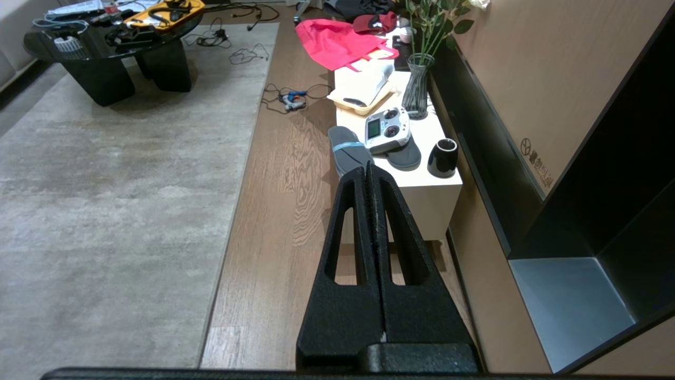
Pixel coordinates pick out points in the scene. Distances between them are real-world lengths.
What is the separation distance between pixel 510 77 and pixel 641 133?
1.189 ft

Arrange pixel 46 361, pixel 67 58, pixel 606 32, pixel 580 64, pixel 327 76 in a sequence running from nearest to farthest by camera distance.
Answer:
pixel 606 32
pixel 580 64
pixel 46 361
pixel 67 58
pixel 327 76

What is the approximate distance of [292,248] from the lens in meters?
1.368

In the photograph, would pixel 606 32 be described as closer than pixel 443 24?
Yes

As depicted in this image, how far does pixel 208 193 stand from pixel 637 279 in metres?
1.524

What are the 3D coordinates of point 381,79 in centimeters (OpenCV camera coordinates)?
(16.4, -42.1, 135.1)

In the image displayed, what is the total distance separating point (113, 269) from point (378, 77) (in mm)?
1280

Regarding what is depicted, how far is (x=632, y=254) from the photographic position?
767mm

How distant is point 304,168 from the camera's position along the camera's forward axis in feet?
5.540

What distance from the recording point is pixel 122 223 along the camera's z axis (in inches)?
57.62

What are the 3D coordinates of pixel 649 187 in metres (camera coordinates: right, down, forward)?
(0.652, 0.002, 0.710)

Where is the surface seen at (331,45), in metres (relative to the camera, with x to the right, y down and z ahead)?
(-0.036, -0.681, 1.646)

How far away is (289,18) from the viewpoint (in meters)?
2.973

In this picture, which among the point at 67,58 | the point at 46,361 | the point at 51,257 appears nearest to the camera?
the point at 46,361

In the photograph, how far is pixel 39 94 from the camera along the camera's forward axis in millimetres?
2188

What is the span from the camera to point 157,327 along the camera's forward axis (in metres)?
1.156

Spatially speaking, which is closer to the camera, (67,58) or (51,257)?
(51,257)

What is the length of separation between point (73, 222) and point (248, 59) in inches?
60.48

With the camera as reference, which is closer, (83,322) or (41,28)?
(83,322)

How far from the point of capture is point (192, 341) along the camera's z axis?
1119 millimetres

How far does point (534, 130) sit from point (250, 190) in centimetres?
118.6

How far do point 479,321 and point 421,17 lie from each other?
1.016m

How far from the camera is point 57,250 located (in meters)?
1.372
